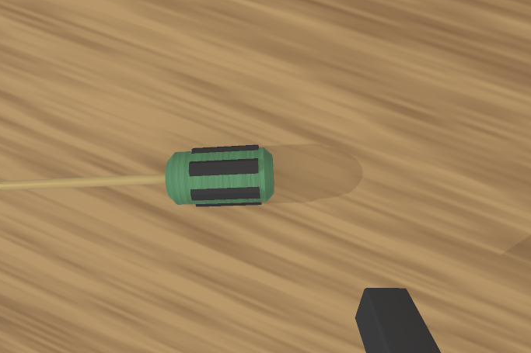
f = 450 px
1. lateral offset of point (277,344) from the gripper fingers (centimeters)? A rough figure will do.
Right: 4 cm.
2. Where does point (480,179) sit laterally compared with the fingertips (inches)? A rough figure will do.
Right: 4 in.
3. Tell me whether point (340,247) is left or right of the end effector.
Right.
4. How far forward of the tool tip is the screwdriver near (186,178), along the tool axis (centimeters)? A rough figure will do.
Around 7 cm.
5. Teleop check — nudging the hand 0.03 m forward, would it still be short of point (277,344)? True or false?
True.
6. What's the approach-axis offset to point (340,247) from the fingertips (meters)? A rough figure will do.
Around 0.06 m.
